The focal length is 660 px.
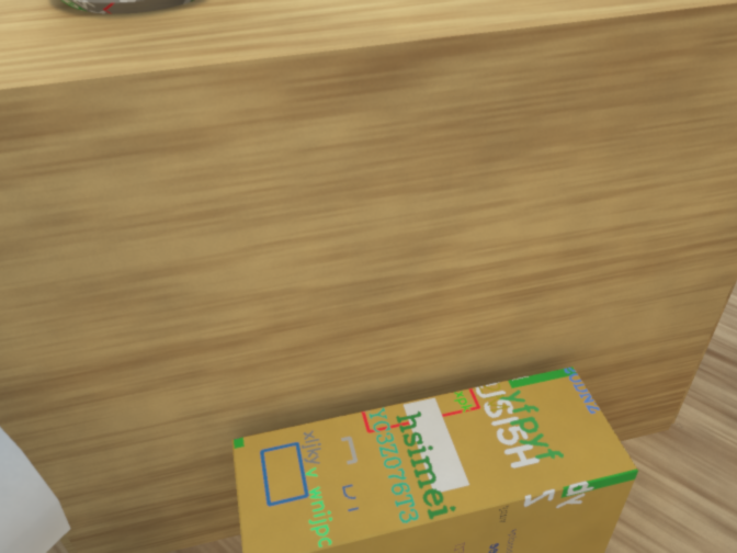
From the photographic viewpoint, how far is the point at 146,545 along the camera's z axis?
1.217 ft

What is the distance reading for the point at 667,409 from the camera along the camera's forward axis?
0.415m

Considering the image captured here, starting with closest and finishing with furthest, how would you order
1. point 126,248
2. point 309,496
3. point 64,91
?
point 64,91, point 126,248, point 309,496

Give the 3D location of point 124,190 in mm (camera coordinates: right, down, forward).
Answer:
(-85, -30, 231)

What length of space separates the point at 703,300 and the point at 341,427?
0.204 meters

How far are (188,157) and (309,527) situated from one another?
0.160 metres

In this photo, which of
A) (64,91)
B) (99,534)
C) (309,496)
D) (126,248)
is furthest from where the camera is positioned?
(99,534)

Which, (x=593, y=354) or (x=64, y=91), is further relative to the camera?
(x=593, y=354)

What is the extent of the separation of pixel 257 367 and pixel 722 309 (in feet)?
0.847

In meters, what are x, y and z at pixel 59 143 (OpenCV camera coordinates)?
(-0.099, -0.043, 0.215)

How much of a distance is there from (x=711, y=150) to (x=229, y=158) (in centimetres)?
20.4

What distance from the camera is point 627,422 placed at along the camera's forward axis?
1.356 ft

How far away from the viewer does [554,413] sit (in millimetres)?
321

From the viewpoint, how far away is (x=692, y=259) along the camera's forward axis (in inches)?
12.89

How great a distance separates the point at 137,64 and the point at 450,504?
0.696 feet

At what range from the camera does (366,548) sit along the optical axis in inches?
11.09

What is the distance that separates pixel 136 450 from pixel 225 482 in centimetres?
5.5

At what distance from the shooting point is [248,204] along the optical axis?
246mm

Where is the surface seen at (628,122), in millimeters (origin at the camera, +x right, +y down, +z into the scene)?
(105, -62, 264)

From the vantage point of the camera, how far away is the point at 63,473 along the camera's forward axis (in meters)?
0.316

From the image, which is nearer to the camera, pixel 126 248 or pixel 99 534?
pixel 126 248

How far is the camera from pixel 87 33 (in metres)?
0.234
